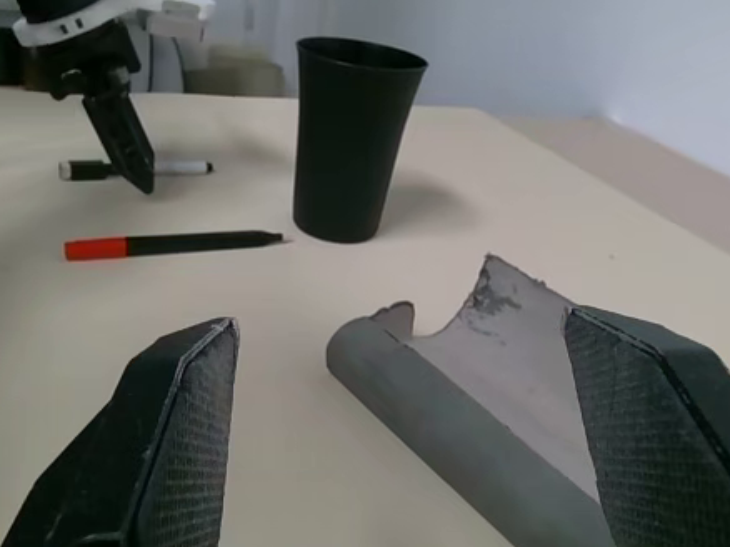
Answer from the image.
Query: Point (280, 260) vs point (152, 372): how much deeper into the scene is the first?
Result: around 0.337 meters
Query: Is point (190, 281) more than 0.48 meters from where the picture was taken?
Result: no
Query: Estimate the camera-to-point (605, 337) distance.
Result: around 0.087 meters
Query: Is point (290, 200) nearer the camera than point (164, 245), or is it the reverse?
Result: point (164, 245)
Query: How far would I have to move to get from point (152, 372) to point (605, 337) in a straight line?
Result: around 0.058 meters
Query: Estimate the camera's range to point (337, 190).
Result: around 0.423 meters
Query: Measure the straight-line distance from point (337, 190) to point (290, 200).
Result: around 0.075 meters
